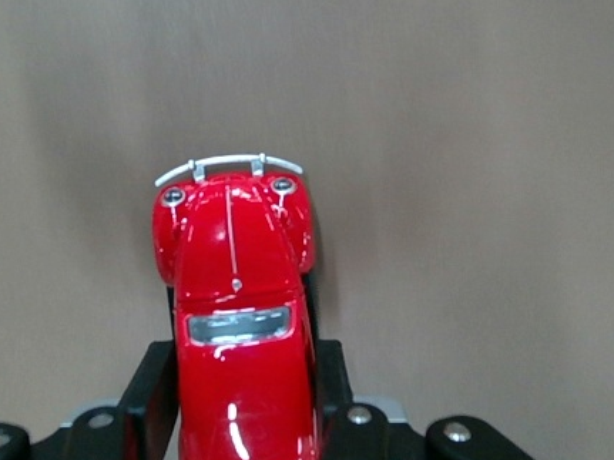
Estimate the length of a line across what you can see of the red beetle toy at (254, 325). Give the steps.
Real size ≈ 3.4 cm
Opposite edges: (174, 330), (312, 322)
Apparent size = √((312 − 174)² + (330 − 322)²) = 138 px
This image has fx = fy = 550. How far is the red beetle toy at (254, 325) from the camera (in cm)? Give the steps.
Depth = focal length × real size ÷ apparent size = 550 × 3.4 ÷ 138 = 13.6 cm
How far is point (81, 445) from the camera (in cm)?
10.8
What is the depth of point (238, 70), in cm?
16.8
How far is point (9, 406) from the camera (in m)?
0.174
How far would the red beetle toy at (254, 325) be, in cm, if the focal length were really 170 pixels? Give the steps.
Depth = focal length × real size ÷ apparent size = 170 × 3.4 ÷ 138 = 4.2 cm
